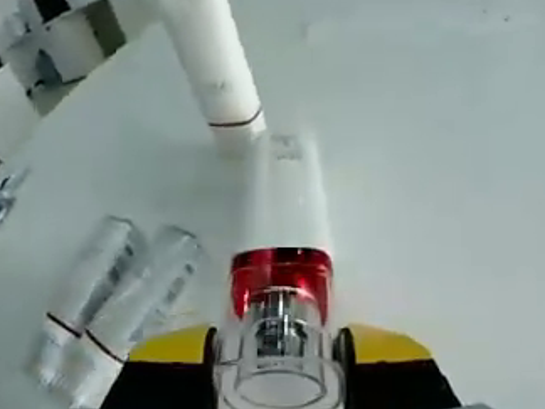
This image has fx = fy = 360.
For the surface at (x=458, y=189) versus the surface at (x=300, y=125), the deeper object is the surface at (x=300, y=125).
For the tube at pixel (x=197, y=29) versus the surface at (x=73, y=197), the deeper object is the surface at (x=73, y=197).
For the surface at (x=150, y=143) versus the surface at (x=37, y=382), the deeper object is the surface at (x=150, y=143).
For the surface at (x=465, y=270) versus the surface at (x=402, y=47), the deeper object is the surface at (x=402, y=47).
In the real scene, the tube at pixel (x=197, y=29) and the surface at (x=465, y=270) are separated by 8.1 inches, point to point.
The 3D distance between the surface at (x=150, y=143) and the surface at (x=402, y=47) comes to 10.9 inches.
